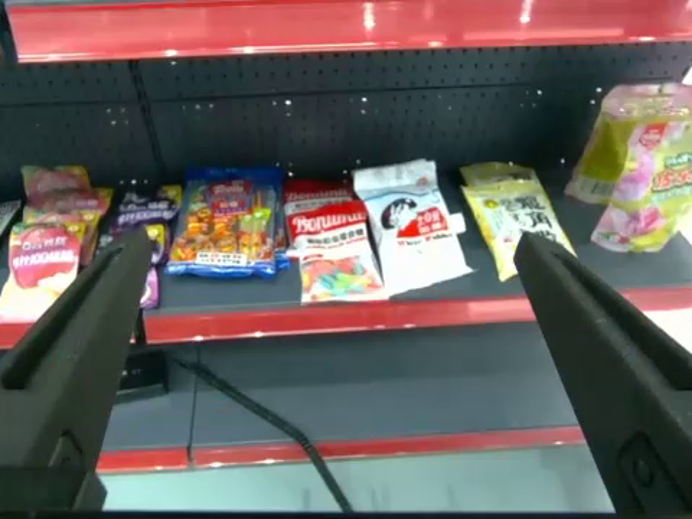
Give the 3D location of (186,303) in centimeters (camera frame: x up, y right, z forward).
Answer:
(-6.2, -22.2, 63.6)

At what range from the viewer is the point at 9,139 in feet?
2.326

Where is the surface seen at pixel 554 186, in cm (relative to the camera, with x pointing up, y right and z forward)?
(12.7, 36.2, 87.0)

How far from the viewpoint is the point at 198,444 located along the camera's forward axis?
34.81 inches

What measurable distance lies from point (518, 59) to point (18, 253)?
798mm

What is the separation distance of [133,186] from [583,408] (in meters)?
0.831

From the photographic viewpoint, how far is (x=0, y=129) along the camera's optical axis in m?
0.695

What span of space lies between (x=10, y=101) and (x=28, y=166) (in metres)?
0.121

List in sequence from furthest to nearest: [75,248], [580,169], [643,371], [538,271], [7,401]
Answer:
[580,169] → [75,248] → [538,271] → [643,371] → [7,401]

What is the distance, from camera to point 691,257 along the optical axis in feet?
2.580

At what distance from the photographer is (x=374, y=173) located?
2.490 feet

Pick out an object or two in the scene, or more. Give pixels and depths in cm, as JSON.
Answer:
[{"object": "flat snack bags", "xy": [229, 237], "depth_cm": 68.8}]

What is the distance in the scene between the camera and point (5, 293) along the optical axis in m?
0.621

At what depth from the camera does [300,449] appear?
2.991 feet

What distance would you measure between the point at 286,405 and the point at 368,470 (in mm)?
213

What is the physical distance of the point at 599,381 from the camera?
9.6cm

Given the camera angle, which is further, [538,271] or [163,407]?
[163,407]

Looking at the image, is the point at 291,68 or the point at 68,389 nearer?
the point at 68,389
